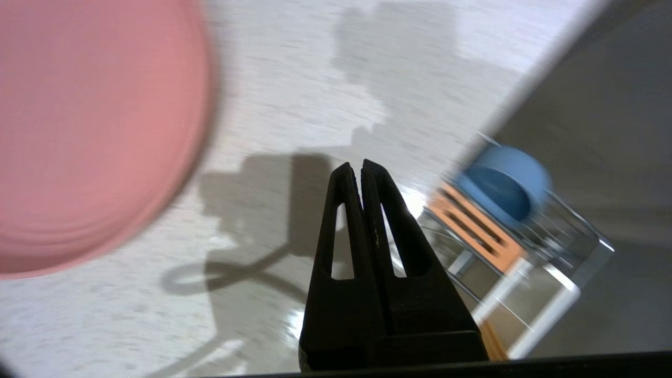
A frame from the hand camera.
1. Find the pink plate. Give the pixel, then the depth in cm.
column 90, row 132, 20.6 cm
